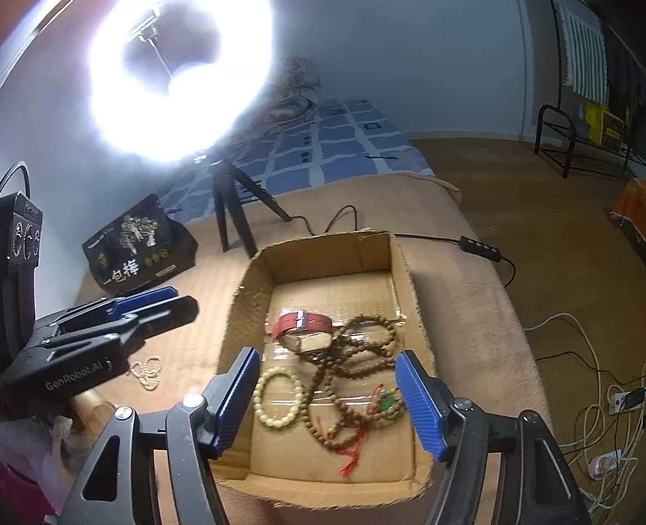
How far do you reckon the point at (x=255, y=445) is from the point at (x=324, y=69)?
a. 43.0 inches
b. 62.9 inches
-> b
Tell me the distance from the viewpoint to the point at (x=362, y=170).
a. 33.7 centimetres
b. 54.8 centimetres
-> b
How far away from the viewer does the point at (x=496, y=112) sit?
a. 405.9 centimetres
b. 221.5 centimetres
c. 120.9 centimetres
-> c
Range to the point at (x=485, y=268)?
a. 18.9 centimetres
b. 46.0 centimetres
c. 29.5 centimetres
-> c
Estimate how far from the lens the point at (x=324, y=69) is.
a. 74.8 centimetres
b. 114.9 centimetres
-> b
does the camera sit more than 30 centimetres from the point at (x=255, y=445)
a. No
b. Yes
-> a
